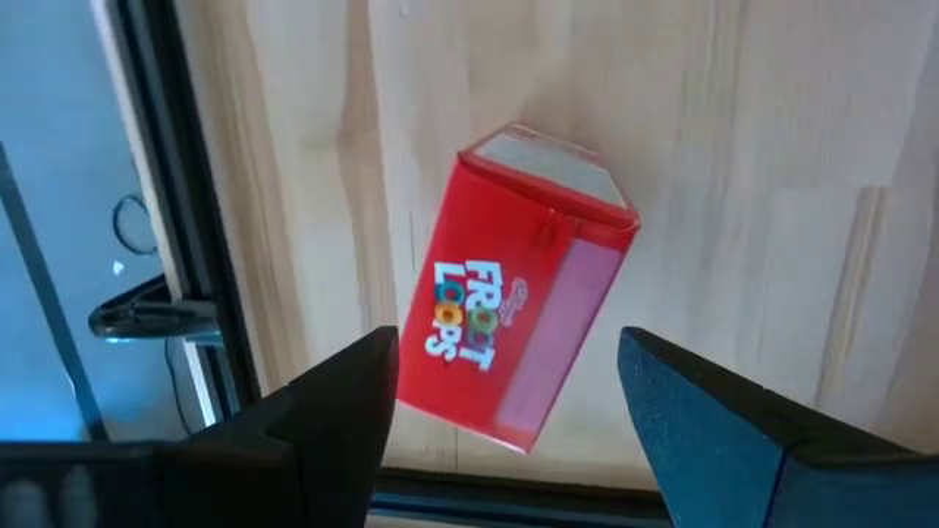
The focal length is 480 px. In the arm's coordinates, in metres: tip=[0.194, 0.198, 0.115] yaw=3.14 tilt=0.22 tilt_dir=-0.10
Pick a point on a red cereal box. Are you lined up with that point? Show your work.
Red cereal box: pixel (514, 314)
Where the gripper would land: (517, 348)
Offset right in the image ~ -0.001 m
Offset up in the image ~ 0.009 m
Image right, in the arm's axes = (cos(yaw), sin(yaw)) = (cos(3.14), sin(3.14)) = (-1.000, 0.002)
Image up, in the arm's axes = (-sin(yaw), cos(yaw)) = (-0.002, -1.000)
Move = offset right * image right + offset up * image up = -0.001 * (-1.000, 0.002) + 0.009 * (-0.002, -1.000) = (0.001, -0.009) m
Goal = tip + move = (0.194, 0.198) + (0.001, -0.009) = (0.195, 0.189) m
Length of the move = sqrt(0.001**2 + (-0.009)**2) = 0.009 m
Lined up (within 0.02 m)? 0.009 < 0.02, so yes
